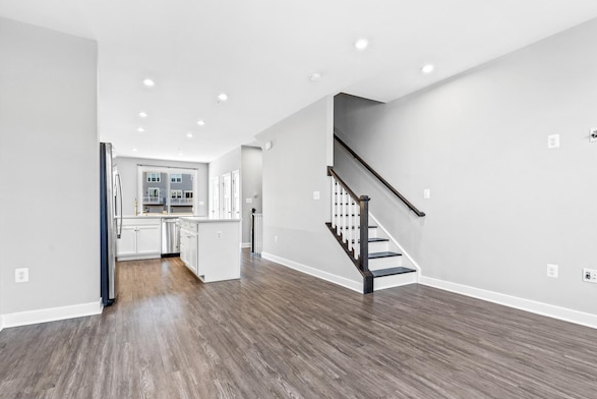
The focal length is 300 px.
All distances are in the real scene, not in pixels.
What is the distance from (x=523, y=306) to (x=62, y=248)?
4.66m

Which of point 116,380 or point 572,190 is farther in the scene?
point 572,190

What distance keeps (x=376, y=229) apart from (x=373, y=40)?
2816mm

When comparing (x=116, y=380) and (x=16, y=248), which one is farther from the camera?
(x=16, y=248)

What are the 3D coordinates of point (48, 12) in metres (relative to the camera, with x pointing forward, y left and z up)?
(2.65, 2.15, 1.61)

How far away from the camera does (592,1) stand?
2444mm

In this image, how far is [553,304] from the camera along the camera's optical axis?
2870mm

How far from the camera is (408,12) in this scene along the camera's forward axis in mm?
2560

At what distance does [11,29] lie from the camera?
9.09ft

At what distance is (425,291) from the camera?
12.4 feet

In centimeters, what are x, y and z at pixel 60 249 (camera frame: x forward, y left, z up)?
(291, 228, -49)

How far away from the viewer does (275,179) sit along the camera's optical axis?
19.8ft

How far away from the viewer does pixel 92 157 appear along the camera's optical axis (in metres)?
3.06

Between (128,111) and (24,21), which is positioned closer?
(24,21)

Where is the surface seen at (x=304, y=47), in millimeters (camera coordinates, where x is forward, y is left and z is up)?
(3132, -65, 1567)

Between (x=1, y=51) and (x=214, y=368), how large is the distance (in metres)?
3.29

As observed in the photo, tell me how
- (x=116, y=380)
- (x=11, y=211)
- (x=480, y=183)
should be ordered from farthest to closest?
(x=480, y=183) > (x=11, y=211) > (x=116, y=380)

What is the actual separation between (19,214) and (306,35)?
3.12m

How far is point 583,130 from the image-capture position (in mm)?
2722

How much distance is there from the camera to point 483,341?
7.73 ft

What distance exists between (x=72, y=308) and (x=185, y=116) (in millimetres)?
3600

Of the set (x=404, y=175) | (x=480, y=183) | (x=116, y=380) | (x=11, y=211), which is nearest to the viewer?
(x=116, y=380)

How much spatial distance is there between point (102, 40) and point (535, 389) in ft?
14.6
